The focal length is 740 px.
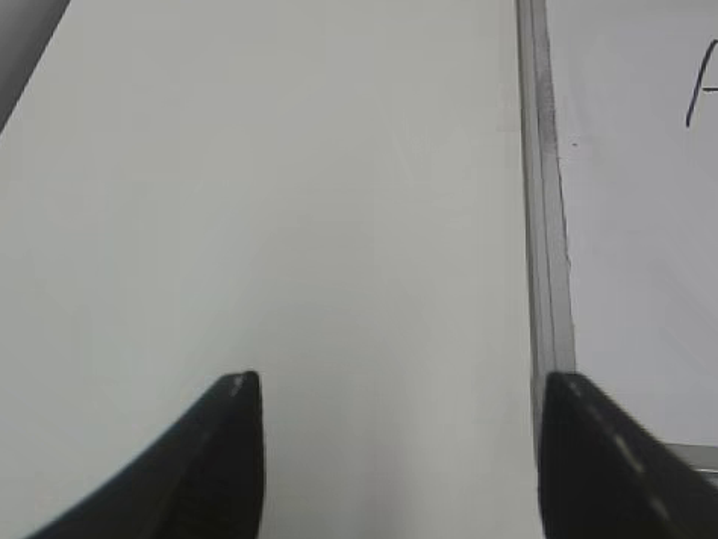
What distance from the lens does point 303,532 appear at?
1.089 ft

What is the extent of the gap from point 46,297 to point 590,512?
365mm

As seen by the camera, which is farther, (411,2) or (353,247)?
(411,2)

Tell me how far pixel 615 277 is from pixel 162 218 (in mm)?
255

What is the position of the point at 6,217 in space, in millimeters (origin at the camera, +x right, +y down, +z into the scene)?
(-203, -31, 436)

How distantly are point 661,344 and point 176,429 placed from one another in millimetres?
328

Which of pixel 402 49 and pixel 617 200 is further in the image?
pixel 402 49

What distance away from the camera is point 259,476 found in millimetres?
120

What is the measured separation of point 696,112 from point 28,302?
411 millimetres

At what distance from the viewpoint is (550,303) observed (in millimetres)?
391

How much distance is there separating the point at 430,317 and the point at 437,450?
7.1 centimetres

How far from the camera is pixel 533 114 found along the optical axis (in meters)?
0.471

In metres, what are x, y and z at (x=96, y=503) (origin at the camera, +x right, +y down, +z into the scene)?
(-0.028, 0.025, 0.083)

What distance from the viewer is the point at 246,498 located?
11.0 cm

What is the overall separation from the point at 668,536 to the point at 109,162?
1.425 feet

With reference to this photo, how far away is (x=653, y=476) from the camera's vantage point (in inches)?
3.40

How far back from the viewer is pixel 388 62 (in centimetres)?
50.6

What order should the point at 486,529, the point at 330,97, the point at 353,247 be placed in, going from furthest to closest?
the point at 330,97 → the point at 353,247 → the point at 486,529

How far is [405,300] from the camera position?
39.7 cm

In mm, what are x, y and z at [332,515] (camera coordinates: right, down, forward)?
(-12, 108, 335)

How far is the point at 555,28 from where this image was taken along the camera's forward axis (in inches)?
20.39

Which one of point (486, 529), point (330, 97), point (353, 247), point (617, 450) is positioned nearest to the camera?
point (617, 450)
